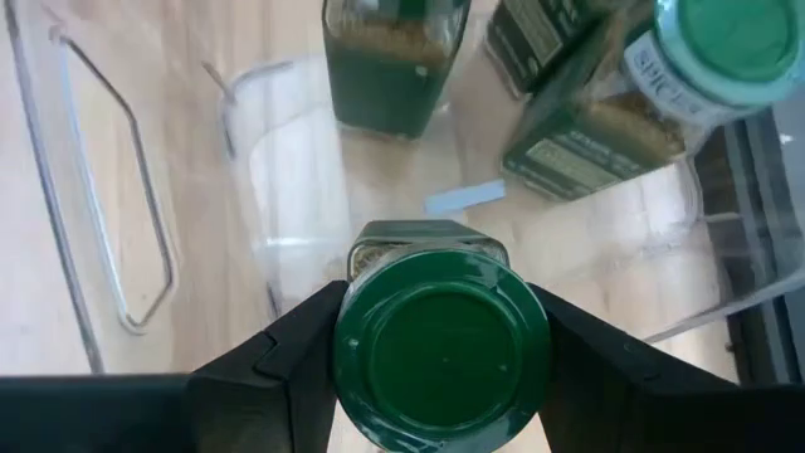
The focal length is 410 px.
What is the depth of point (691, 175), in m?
0.237
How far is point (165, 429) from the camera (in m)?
0.035
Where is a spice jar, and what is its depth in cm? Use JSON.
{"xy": [430, 256], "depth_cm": 8.0}
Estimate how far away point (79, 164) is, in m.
0.205
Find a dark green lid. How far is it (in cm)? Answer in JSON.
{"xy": [439, 331], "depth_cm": 7.9}
